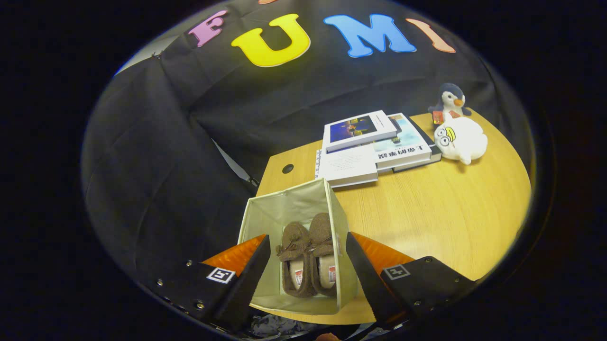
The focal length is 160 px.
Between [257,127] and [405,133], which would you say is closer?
[405,133]

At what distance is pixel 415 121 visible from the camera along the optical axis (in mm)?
510

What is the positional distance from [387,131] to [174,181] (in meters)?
0.906

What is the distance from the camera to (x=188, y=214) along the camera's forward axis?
0.583 m

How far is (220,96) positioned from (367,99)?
72.5cm

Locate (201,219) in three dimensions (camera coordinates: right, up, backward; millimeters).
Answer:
(-555, -255, -649)

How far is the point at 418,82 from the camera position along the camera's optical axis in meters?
0.437

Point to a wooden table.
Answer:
(441,222)

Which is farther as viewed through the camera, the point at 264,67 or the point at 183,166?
the point at 183,166

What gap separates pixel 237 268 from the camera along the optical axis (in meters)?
0.082

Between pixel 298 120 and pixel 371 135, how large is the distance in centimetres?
41.2

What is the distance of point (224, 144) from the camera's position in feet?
2.781

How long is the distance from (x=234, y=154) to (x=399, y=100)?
39.11 inches

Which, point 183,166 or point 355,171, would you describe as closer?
point 355,171

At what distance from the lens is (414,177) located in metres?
0.358

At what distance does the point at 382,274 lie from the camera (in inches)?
2.69

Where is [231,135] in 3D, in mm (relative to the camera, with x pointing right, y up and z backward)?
(-443, 272, -796)

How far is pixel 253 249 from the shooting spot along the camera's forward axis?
0.115 meters
